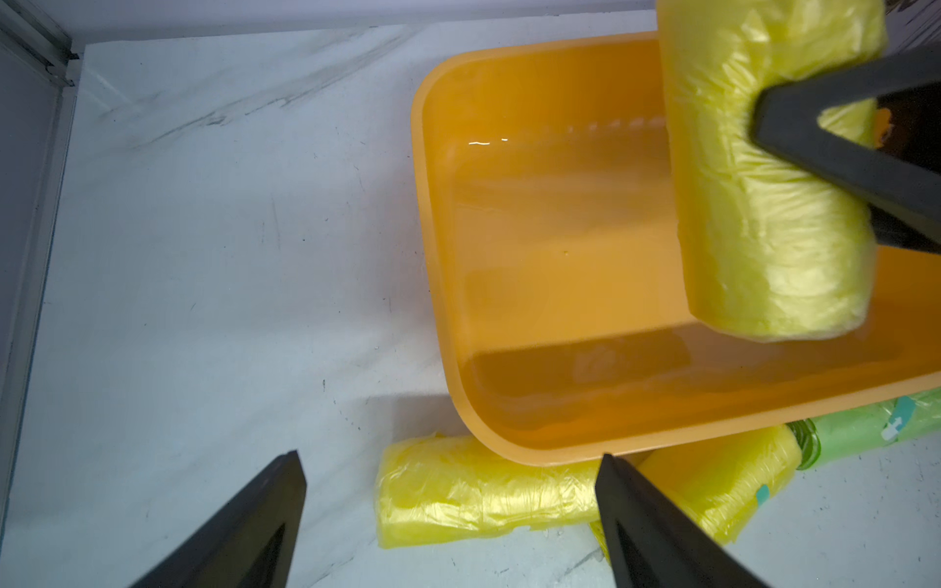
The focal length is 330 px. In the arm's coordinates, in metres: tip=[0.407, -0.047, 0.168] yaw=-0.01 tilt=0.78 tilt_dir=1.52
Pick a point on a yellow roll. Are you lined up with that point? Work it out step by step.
Yellow roll: at (776, 233)
Going straight down, the gripper lands at: (459, 438)
Error right in the image ~ 0.112 m
Error up in the image ~ 0.073 m
Image right, in the arm's axes = (cos(yaw), sin(yaw)) = (cos(-0.01), sin(-0.01)) = (1.000, -0.010)
Image up, in the arm's axes = (-sin(yaw), cos(yaw)) = (0.010, 1.000)
Move = error right * image right + error up * image up = 0.112 * (1.000, -0.010) + 0.073 * (0.010, 1.000) = (0.113, 0.072) m
New position = tip + move = (0.407, -0.047) + (0.113, 0.072) = (0.520, 0.025) m
Length of the move = sqrt(0.113**2 + 0.072**2) = 0.134 m
Lined up (within 0.02 m)? 0.134 >= 0.02, so no
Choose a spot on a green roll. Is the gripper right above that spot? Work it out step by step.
Green roll: at (844, 433)
Going straight down, the gripper lands at: (459, 438)
Error right in the image ~ 0.232 m
Error up in the image ~ 0.001 m
Image right, in the arm's axes = (cos(yaw), sin(yaw)) = (cos(-0.01), sin(-0.01)) = (1.000, -0.010)
Image up, in the arm's axes = (-sin(yaw), cos(yaw)) = (0.010, 1.000)
Move = error right * image right + error up * image up = 0.232 * (1.000, -0.010) + 0.001 * (0.010, 1.000) = (0.232, -0.001) m
New position = tip + move = (0.407, -0.047) + (0.232, -0.001) = (0.639, -0.048) m
Length of the move = sqrt(0.232**2 + (-0.001)**2) = 0.232 m
Lined up (within 0.02 m)? 0.232 >= 0.02, so no
